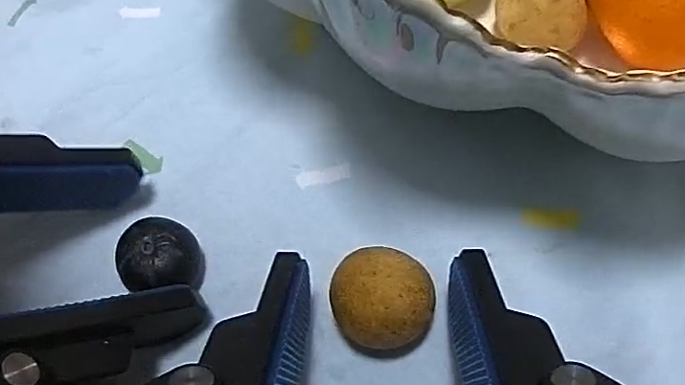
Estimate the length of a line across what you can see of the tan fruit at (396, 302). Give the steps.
Physical span ~ 2.2 cm
Endpoints: (329, 302), (436, 302)
Span in pixels = 436 - 329 = 107 px
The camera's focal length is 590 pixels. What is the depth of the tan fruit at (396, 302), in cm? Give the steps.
Depth = focal length * physical span / span in pixels = 590 * 2.2 / 107 = 12.1 cm
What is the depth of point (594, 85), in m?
0.096
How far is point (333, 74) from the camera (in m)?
0.172
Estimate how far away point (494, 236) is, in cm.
13.9
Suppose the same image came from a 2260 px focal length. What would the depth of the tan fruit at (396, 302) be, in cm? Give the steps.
Depth = focal length * physical span / span in pixels = 2260 * 2.2 / 107 = 46.5 cm
